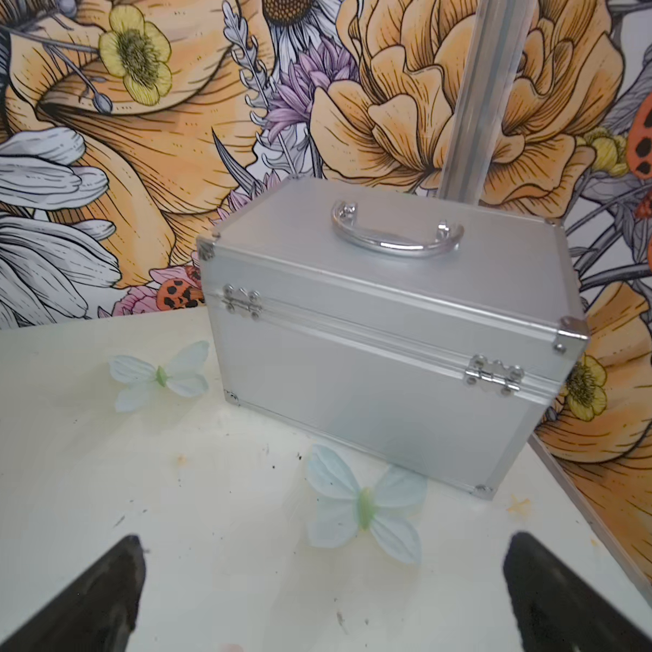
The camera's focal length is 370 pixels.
Query: How far must the fingertips go to be at the pale butterfly at column 364, row 507?
Result: 21.6 centimeters
